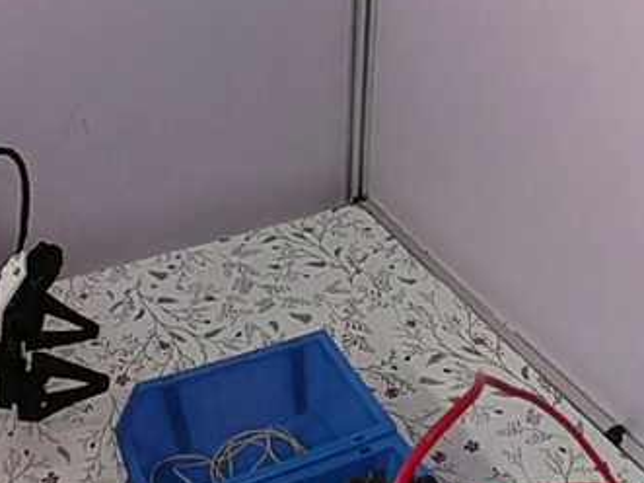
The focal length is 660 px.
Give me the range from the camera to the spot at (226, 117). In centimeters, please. approximately 99.2 centimeters
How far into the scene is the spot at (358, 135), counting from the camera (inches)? approximately 43.3 inches
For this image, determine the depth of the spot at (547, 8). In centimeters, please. approximately 65.1 centimeters
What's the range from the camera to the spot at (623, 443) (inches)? approximately 27.0 inches
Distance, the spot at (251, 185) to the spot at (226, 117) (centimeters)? approximately 13.2 centimeters
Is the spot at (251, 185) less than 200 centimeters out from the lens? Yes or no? yes
